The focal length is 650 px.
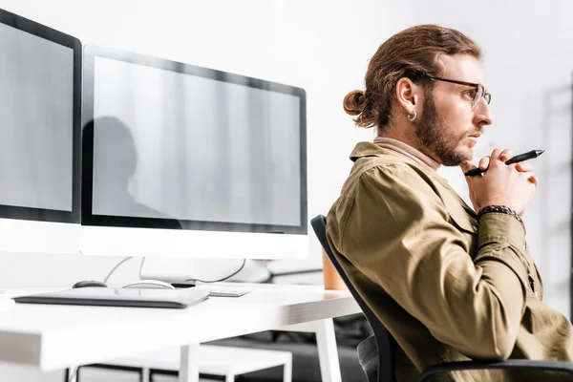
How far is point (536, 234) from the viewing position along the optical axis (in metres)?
3.71

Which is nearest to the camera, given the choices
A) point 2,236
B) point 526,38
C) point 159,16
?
point 2,236

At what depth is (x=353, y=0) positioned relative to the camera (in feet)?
11.3

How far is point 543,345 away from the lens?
3.46 feet

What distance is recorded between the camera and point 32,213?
1.19 m

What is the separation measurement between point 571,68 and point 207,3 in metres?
2.26

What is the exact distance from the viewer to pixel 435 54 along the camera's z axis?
1.32m

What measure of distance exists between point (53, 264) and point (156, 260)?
56cm

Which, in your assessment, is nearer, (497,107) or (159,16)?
(159,16)

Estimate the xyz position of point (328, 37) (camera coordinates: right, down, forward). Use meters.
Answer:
(0.22, -0.78, 3.32)

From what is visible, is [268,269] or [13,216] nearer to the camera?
[13,216]

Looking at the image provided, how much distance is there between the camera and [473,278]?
0.94 meters

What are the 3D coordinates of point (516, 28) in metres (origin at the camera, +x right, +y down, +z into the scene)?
(1.35, -0.96, 3.82)

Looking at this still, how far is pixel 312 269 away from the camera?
3.10 m

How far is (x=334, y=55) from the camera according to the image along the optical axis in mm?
3344

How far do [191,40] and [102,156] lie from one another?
132cm

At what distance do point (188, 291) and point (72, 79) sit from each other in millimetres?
543

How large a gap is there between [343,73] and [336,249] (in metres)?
2.41

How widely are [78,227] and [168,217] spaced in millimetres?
205

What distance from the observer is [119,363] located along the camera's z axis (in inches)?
84.1

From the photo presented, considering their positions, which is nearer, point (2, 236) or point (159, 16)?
point (2, 236)

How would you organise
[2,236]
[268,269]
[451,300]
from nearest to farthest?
[451,300] < [2,236] < [268,269]

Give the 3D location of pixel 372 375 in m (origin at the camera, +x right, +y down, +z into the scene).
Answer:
(0.15, 0.32, 1.14)
